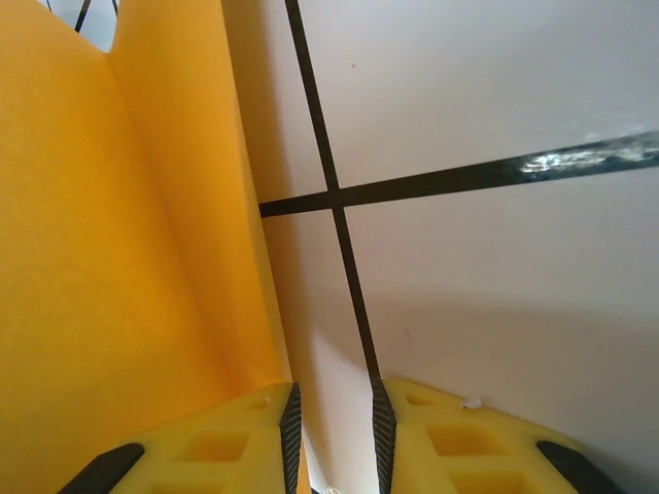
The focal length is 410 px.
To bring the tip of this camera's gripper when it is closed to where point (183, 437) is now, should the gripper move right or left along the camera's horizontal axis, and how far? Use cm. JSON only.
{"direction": "left", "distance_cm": 2.6}

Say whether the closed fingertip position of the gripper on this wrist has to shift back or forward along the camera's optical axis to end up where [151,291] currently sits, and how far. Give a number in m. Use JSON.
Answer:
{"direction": "forward", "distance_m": 0.017}

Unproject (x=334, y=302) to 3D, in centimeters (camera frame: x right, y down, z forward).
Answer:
(0.1, 1.3, 10.1)

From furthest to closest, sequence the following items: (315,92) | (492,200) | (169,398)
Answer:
1. (169,398)
2. (315,92)
3. (492,200)

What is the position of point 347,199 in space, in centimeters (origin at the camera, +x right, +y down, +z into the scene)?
(0.4, -1.1, 8.7)

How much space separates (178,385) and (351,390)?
0.155 feet

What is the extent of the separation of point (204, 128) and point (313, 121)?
0.030 metres

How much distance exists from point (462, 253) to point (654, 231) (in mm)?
27

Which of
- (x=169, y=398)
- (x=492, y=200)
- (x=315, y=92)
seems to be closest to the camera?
(x=492, y=200)

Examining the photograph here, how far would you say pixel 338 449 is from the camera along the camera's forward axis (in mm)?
121

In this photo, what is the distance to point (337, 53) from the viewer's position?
0.077 meters

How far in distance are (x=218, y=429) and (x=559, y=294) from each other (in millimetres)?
59

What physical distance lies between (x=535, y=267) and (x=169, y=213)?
9.9 centimetres

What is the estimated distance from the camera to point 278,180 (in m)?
0.104

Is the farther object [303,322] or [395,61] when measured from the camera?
[303,322]

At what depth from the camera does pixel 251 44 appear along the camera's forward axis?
3.76 inches

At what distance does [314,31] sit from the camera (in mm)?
80

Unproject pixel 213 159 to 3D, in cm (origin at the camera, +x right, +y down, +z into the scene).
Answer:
(-2.9, -2.3, 10.1)

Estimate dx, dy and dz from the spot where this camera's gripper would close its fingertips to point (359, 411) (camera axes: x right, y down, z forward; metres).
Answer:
(0.006, 0.007, 0.013)

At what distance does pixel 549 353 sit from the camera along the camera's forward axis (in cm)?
6.3

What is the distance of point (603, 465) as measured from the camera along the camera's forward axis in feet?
0.200

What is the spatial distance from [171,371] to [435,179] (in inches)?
3.38

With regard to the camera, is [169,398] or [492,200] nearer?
[492,200]

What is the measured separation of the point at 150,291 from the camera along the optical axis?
0.110m

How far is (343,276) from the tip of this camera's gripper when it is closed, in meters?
0.029

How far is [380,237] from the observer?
8.3 centimetres

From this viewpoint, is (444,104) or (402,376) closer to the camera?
(444,104)
